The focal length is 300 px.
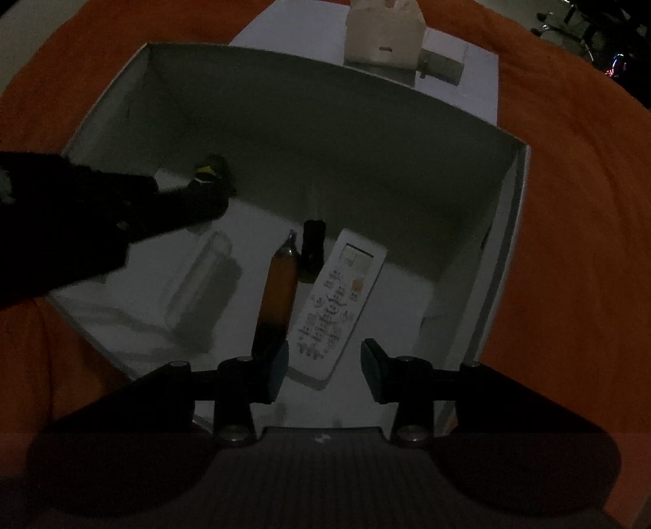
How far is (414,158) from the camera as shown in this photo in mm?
234

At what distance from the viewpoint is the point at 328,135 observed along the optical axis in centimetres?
25.4

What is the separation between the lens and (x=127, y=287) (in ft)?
0.965

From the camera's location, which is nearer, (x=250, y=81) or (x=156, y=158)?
(x=250, y=81)

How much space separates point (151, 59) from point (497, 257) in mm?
345

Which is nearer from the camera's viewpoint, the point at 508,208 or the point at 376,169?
the point at 508,208

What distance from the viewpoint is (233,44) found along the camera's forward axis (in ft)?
1.034

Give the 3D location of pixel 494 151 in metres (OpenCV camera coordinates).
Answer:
(0.117, -0.090, 0.180)

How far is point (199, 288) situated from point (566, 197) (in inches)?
17.85

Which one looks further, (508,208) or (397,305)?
(397,305)

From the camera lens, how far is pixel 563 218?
11.43 inches

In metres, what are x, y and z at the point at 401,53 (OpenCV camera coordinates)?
(0.079, -0.248, 0.261)

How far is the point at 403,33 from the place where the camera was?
0.772ft

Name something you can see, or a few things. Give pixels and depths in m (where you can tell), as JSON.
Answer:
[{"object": "small black block", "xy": [311, 250], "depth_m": 0.283}, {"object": "white remote", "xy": [338, 301], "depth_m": 0.282}, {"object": "clear tube", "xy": [202, 281]}, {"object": "orange pen-like tube", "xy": [279, 289], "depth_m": 0.265}]

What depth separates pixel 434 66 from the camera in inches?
11.13

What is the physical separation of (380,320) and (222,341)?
0.505 ft

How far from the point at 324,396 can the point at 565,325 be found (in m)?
0.281

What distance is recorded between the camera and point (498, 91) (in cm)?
32.5
